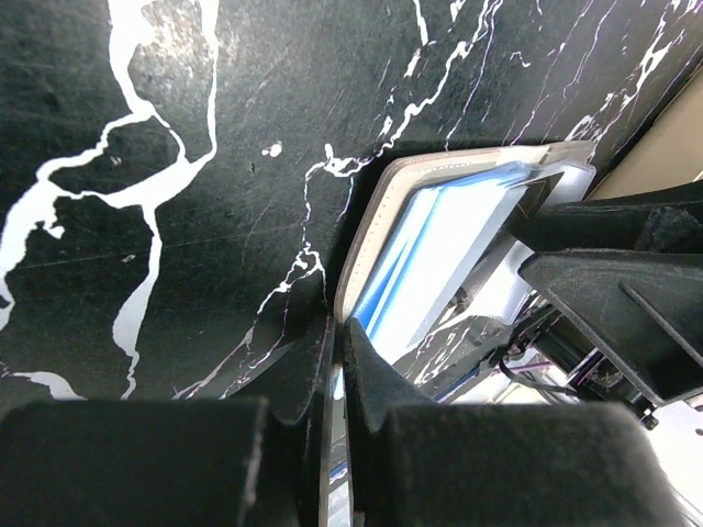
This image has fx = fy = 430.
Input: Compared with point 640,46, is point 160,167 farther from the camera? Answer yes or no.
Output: no
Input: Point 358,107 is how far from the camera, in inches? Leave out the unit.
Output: 3.7
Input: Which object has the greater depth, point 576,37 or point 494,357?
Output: point 494,357
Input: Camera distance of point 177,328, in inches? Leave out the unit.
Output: 4.1
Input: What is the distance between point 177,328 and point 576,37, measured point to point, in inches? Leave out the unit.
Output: 5.8
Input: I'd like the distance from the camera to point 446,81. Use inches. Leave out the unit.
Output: 4.3
